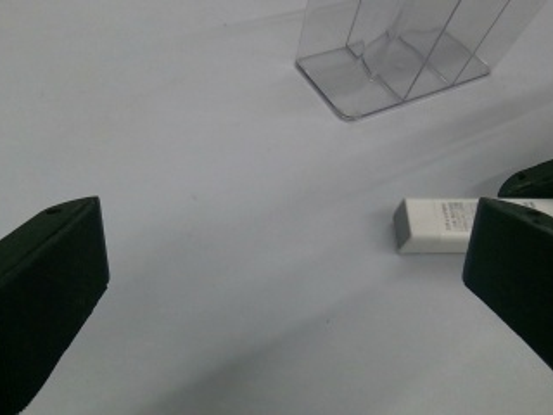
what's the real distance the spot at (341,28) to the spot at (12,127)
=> 0.179 m
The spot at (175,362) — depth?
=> 0.135 m
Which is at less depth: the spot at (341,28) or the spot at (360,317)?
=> The spot at (360,317)
